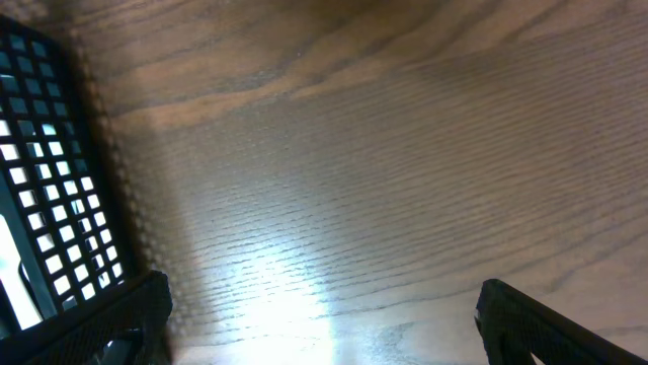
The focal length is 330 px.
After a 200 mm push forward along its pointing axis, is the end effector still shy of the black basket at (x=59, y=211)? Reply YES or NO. NO.
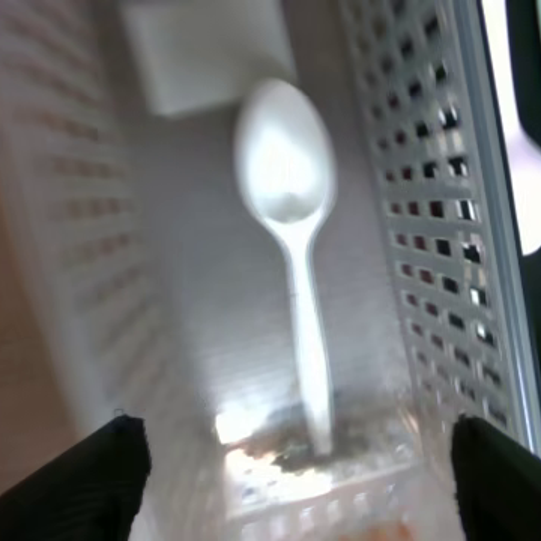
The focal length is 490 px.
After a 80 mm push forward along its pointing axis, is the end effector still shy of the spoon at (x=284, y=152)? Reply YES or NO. YES.
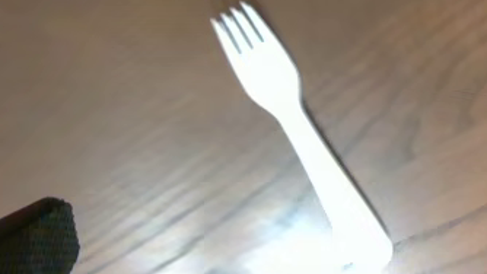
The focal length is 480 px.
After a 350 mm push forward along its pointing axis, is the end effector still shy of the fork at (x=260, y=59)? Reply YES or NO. NO.
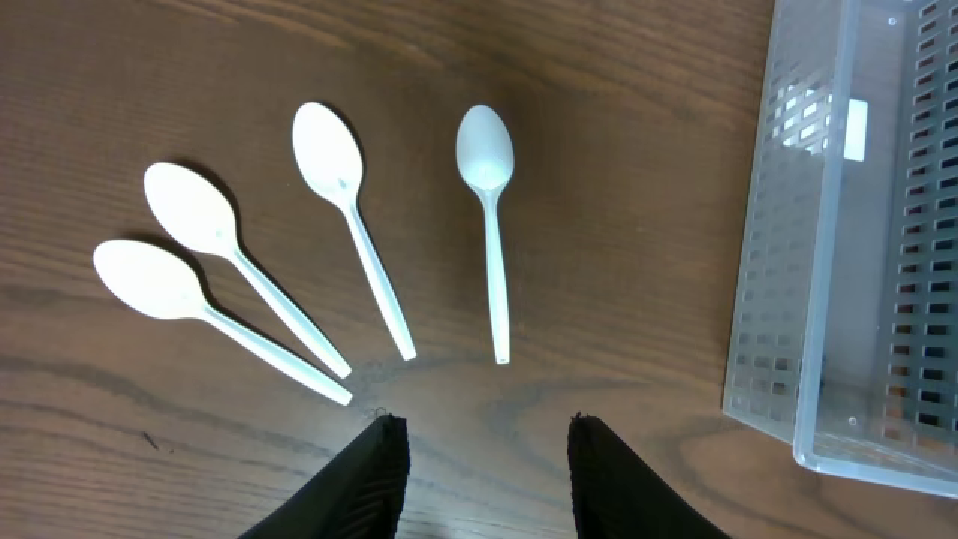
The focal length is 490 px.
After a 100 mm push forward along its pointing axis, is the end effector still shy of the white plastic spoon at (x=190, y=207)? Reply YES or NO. YES.
